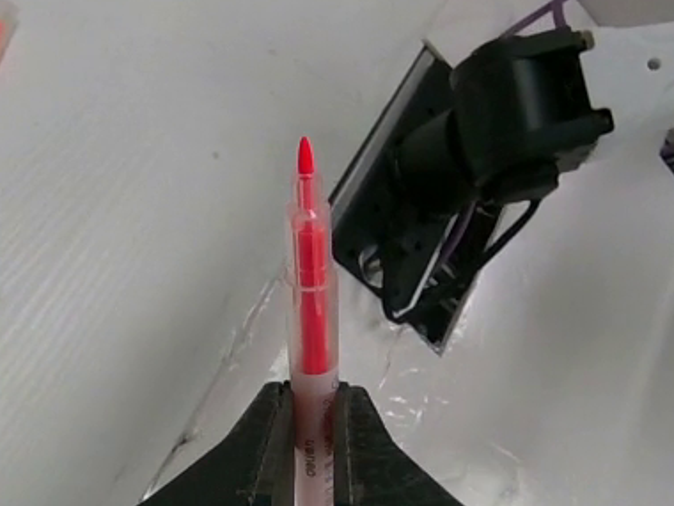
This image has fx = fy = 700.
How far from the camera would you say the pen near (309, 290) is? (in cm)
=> 12.5 centimeters
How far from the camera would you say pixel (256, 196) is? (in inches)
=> 16.8 inches
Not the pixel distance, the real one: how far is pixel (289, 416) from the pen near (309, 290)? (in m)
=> 0.023 meters
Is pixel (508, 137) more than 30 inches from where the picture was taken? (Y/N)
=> N
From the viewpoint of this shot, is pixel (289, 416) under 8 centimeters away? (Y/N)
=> N
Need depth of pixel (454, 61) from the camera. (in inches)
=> 22.0 inches
